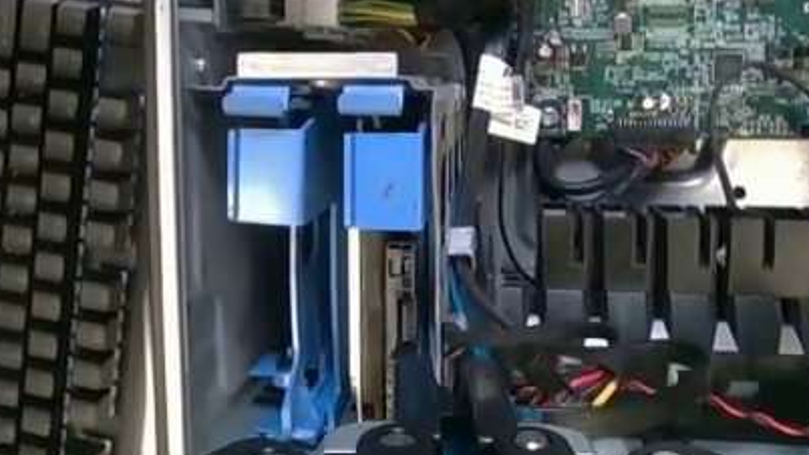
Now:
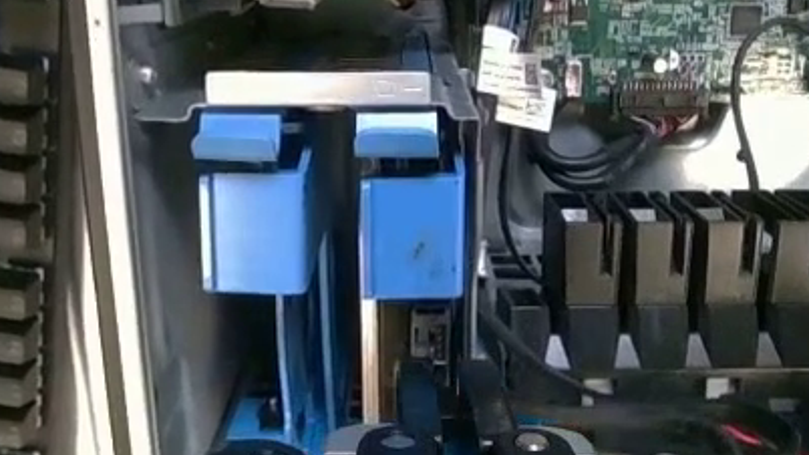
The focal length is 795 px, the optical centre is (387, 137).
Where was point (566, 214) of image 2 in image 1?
[547, 213]
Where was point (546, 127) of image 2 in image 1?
[531, 140]
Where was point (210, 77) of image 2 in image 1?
[240, 57]
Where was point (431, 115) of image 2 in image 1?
[399, 86]
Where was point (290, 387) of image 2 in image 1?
[301, 335]
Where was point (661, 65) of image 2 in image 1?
[649, 102]
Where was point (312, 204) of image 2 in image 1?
[313, 157]
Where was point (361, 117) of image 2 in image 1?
[348, 87]
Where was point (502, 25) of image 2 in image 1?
[496, 55]
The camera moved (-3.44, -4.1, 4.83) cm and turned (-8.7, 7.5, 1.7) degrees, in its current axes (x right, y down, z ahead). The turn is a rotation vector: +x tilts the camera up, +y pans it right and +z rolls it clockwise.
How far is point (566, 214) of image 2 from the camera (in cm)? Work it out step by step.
Match in image 1: (547, 213)
Lens distortion: small
Corrected for the turn = (547, 213) rotated by (8.7, -7.5, -1.7) degrees = (441, 88)
Parallax in y = 88 - 214 = -126 px
Pixels from centre = 88 - 137 = -49 px
Depth = (focal length * move down - pixels from centre * move ahead) / parallax = (795 * (-4.1) - (-49) * 4.83) / (-126) = (-3259.5 - (-236.67)) / (-126) = -3022.83 / (-126) = 24.0 cm
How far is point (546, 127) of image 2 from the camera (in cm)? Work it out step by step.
Match in image 1: (531, 140)
Lens distortion: small
Corrected for the turn = (531, 140) rotated by (8.7, -7.5, -1.7) degrees = (424, 16)
Parallax in x = 424 - 546 = -122 px
Pixels from centre = 424 - 387 = 37 px
Depth = (focal length * move right - pixels from centre * move ahead) / parallax = (795 * (-3.44) - 37 * 4.83) / (-122) = (-2734.8 - 178.71) / (-122) = -2913.51 / (-122) = 23.9 cm
